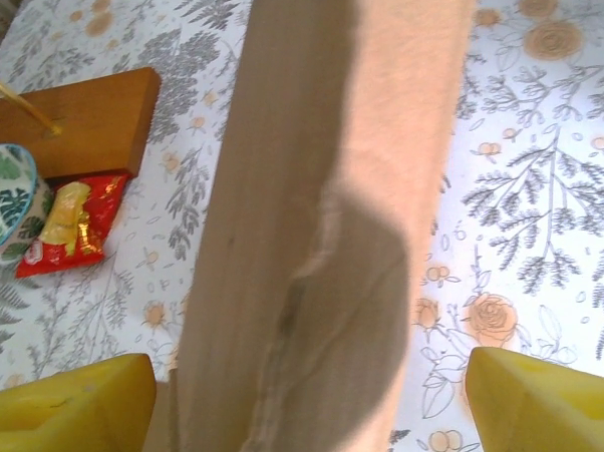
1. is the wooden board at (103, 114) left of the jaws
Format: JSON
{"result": true}
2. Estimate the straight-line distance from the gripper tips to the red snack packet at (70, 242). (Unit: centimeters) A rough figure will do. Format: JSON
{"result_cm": 31}
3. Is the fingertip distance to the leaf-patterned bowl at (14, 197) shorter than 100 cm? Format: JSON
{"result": true}
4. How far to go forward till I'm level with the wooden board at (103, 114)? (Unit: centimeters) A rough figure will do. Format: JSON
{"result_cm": 33}
